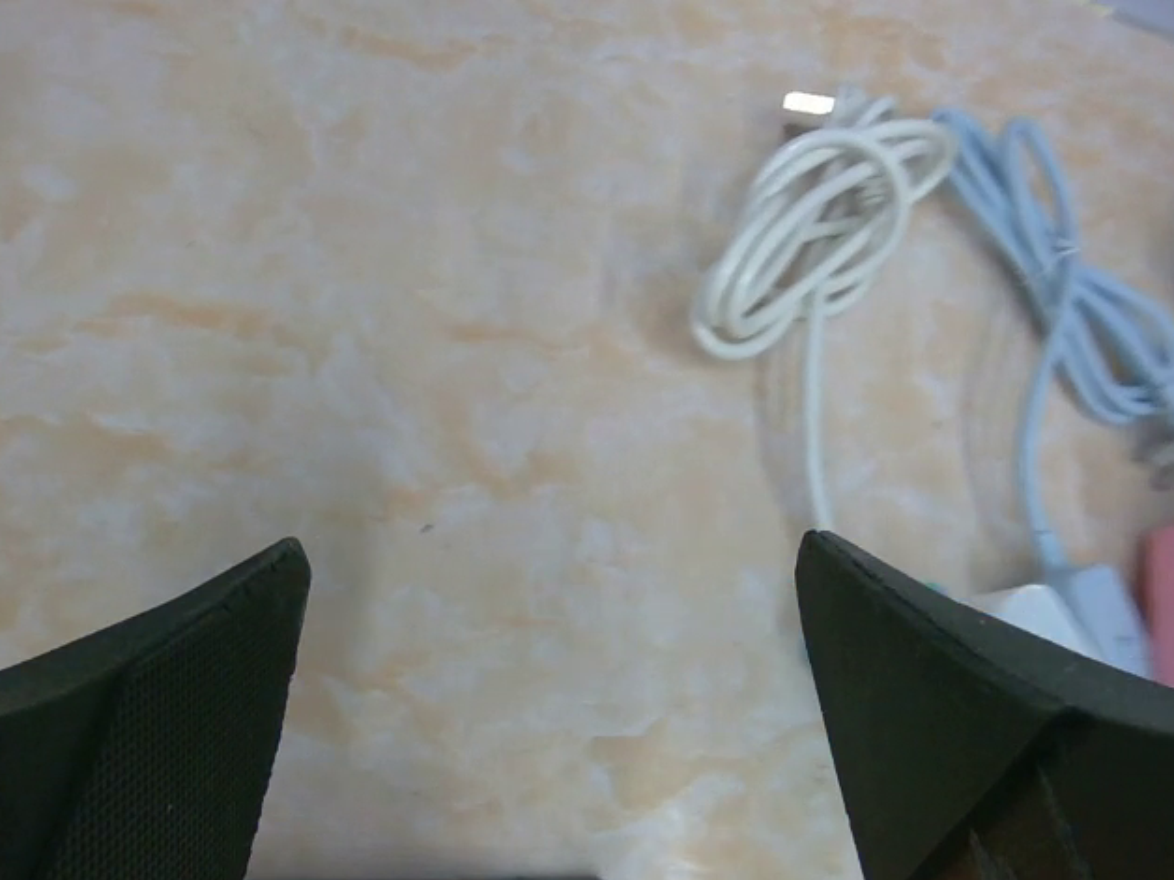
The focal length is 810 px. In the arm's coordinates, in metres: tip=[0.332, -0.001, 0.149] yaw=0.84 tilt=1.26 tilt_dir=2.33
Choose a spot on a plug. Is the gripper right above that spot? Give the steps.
Plug: pixel (1090, 589)
Where the gripper would land: (453, 650)
Offset right in the picture ≈ 0.244 m
Offset up in the picture ≈ 0.028 m
Picture right, in the arm's axes = (cos(yaw), sin(yaw)) = (cos(0.84), sin(0.84)) = (0.667, 0.745)
Picture up, in the arm's axes = (-sin(yaw), cos(yaw)) = (-0.745, 0.667)
Move = offset right × picture right + offset up × picture up = 0.244 × (0.667, 0.745) + 0.028 × (-0.745, 0.667) = (0.142, 0.200) m
Target = tip + move = (0.332, -0.001) + (0.142, 0.200) = (0.474, 0.199) m
Distance to move = √(0.142² + 0.200²) = 0.245 m
Lined up (within 0.02 m)? 0.245 ≥ 0.02, so no
